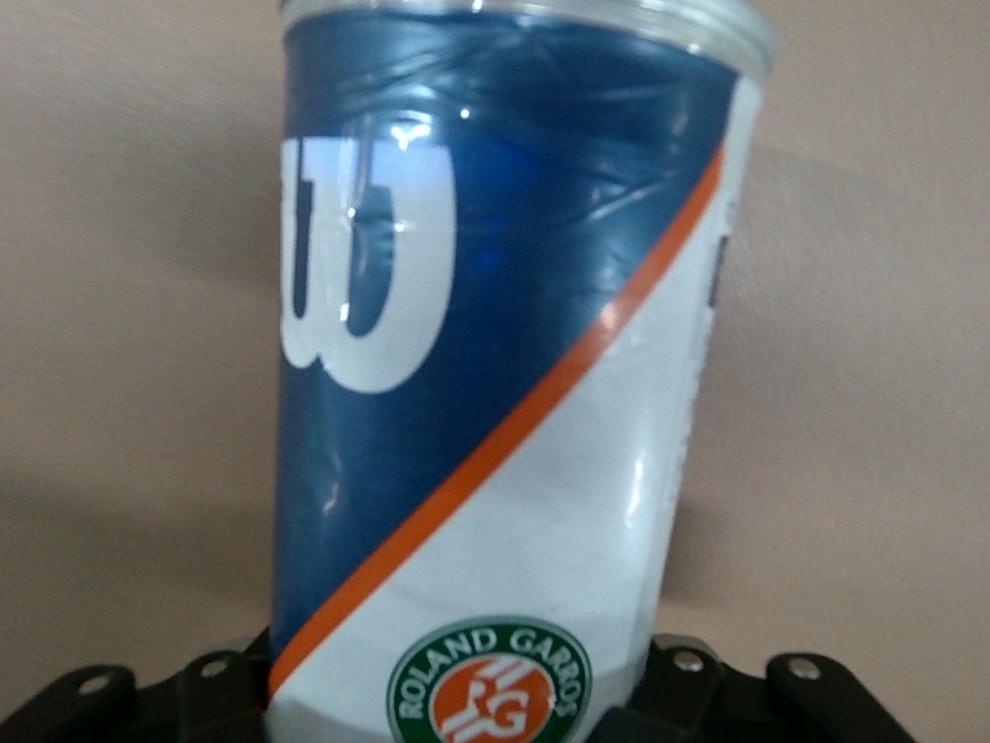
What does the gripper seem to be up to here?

It seems to be grasping or holding a container.

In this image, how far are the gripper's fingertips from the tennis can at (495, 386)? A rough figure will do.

Estimated at 101 mm.

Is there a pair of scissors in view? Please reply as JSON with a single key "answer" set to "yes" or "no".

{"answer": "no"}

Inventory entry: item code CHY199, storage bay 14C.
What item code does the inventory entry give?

The item code in the entry is CHY199.

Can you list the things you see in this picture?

A tennis ball can, black gripper fingers, a plain tan surface

